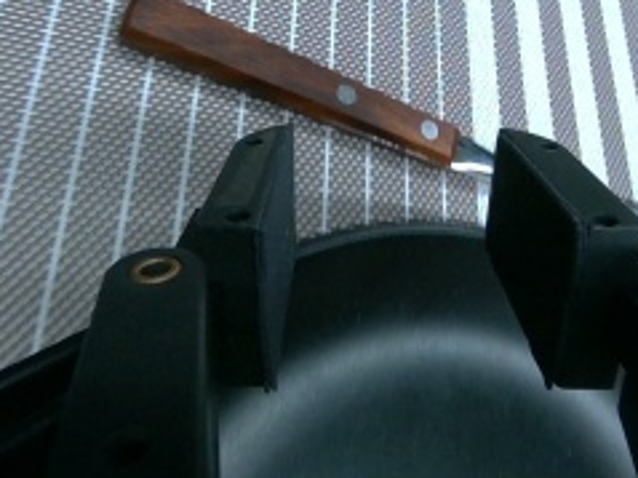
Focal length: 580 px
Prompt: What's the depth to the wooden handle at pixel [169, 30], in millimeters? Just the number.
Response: 150

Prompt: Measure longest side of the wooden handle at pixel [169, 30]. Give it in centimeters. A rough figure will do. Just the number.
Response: 10

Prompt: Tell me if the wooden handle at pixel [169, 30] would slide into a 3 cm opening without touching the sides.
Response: yes

